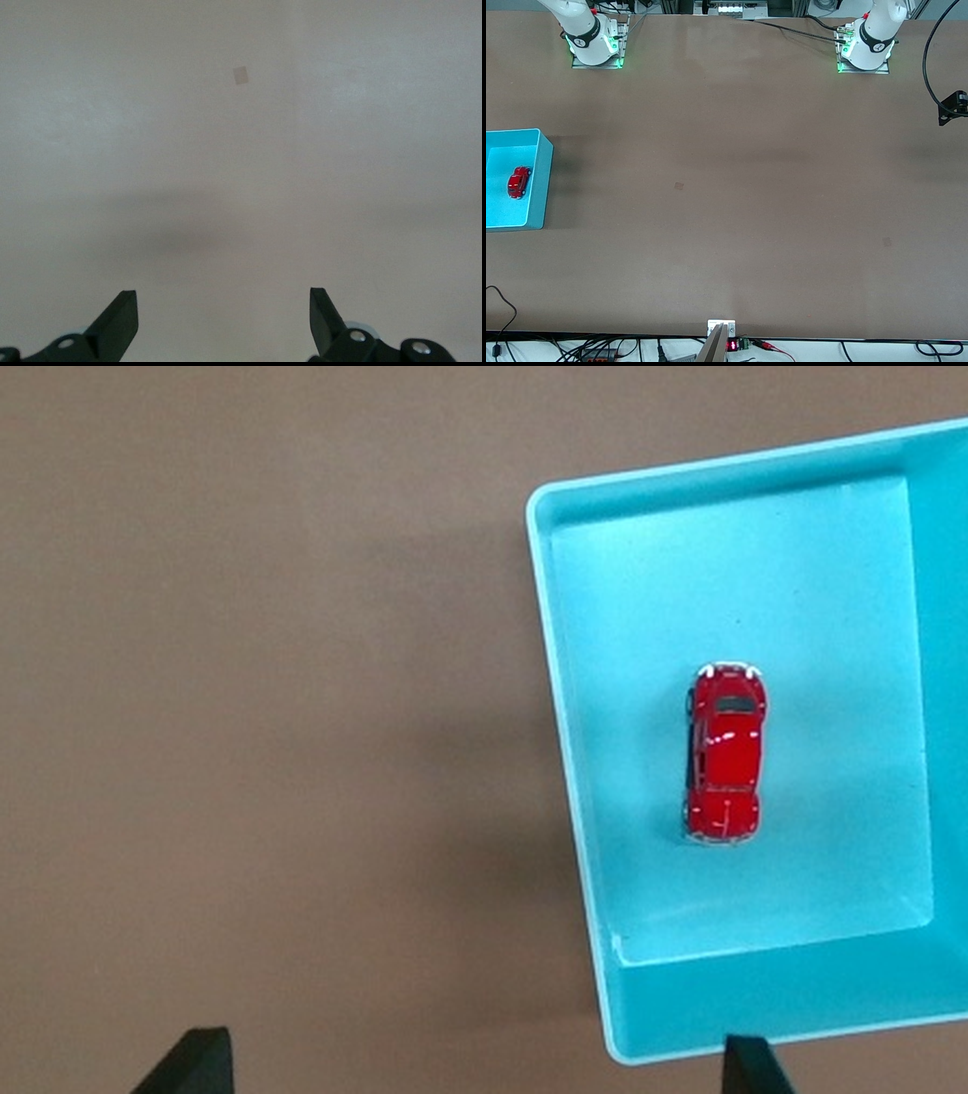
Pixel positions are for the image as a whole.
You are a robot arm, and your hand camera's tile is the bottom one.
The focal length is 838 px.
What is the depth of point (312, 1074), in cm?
58.3
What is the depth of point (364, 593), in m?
0.522
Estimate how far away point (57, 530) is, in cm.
51.7
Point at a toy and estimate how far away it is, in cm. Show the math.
Location: (724, 755)
Edges: (722, 842), (730, 662)
Span in pixels = √((730 - 722)² + (842 - 662)²) = 180 px
Actual span ≈ 11.0 cm
Distance = focal length × actual span / span in pixels = 838 × 11.0 / 180 = 51.2 cm
